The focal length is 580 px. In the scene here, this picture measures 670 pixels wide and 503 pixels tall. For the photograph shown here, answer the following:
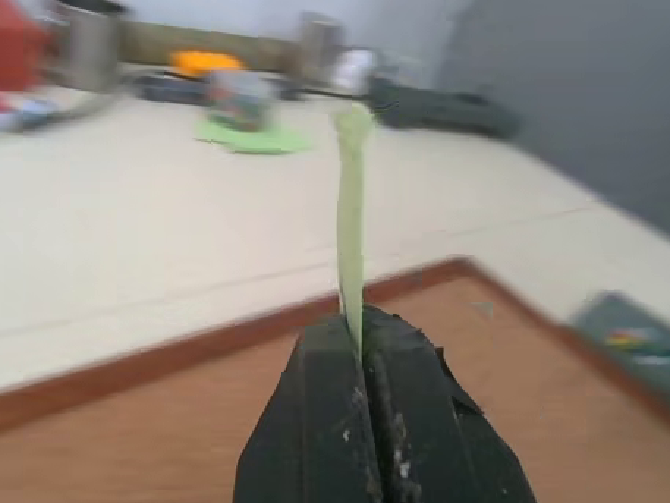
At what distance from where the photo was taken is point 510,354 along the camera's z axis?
34.6cm

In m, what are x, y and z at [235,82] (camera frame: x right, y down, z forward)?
(-0.094, -0.158, 0.544)

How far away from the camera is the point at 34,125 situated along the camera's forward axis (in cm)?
43.0

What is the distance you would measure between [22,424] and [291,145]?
0.390 meters

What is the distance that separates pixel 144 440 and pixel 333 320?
0.522 ft

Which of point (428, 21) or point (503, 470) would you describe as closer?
point (503, 470)

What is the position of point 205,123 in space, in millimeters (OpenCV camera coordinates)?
(-120, -118, 536)

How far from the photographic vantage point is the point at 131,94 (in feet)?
1.781

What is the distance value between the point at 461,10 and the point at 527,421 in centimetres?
79.6

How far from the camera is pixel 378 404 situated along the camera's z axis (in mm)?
68

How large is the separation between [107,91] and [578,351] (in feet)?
1.496

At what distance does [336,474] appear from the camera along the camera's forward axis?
58 millimetres

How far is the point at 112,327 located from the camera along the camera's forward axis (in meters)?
0.278

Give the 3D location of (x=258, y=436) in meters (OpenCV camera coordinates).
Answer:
(-0.009, 0.022, 0.067)

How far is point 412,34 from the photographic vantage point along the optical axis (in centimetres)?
91.0

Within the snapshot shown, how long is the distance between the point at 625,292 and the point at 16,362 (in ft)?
1.532

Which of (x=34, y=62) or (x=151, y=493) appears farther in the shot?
(x=34, y=62)

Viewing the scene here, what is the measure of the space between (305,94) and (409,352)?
2.186ft

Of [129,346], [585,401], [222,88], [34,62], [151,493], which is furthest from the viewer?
[222,88]

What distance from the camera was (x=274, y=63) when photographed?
0.754m

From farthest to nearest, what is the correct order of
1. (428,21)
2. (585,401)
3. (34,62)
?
(428,21), (34,62), (585,401)

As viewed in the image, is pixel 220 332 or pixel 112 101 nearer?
pixel 220 332

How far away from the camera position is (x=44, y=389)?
0.220 metres
